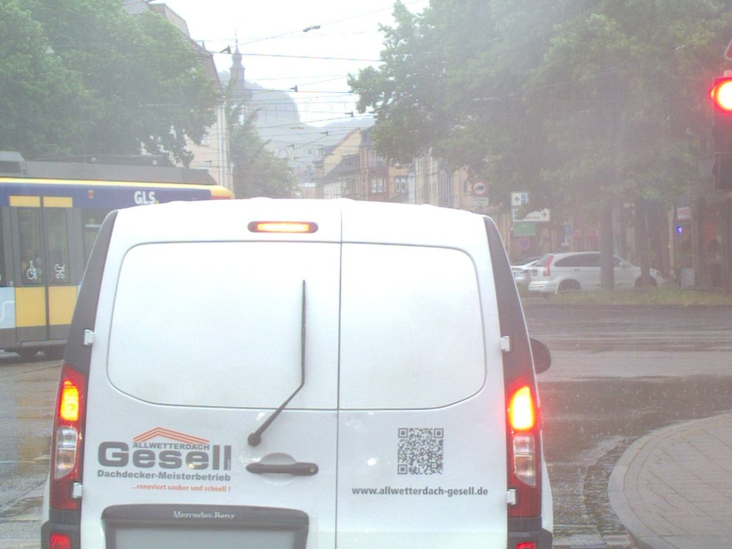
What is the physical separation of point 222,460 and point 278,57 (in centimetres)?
133

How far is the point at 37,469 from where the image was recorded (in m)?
6.84

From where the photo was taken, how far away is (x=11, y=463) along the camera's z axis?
6.78 m

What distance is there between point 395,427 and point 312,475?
312 millimetres

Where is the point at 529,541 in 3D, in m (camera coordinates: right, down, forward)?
(0.53, 0.86, 6.79)

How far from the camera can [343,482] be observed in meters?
6.85

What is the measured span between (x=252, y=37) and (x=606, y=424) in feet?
5.63

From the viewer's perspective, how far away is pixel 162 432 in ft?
22.5

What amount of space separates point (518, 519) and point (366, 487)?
1.69 feet

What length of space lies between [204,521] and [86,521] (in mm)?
392

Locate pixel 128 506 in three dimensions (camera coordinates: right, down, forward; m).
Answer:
(-0.78, 0.76, 6.86)

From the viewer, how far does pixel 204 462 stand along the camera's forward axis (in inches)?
270

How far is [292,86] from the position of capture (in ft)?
22.4

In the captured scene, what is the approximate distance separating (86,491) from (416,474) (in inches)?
42.8

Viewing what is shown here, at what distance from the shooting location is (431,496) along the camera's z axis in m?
6.84

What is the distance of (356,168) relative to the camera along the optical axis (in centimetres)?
691

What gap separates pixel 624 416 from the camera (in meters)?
6.90

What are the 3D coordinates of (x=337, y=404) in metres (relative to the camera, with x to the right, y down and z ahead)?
(-0.09, 0.42, 6.83)
